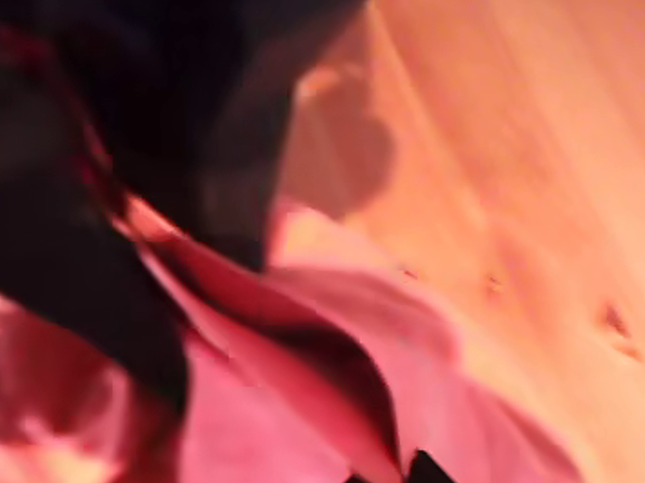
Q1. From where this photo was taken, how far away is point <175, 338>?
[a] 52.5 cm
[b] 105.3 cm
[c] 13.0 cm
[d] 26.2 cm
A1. [c] 13.0 cm

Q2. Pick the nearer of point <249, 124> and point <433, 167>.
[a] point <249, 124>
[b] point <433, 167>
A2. [a] point <249, 124>

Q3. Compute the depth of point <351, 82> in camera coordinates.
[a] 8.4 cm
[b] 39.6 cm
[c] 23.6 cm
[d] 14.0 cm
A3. [b] 39.6 cm

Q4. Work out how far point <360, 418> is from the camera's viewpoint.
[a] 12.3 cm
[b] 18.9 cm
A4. [a] 12.3 cm

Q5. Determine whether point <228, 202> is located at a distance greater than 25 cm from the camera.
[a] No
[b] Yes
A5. [a] No

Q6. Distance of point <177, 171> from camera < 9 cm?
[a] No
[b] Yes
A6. [a] No

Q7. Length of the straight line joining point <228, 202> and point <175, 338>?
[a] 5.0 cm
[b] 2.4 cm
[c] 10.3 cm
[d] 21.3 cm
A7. [b] 2.4 cm

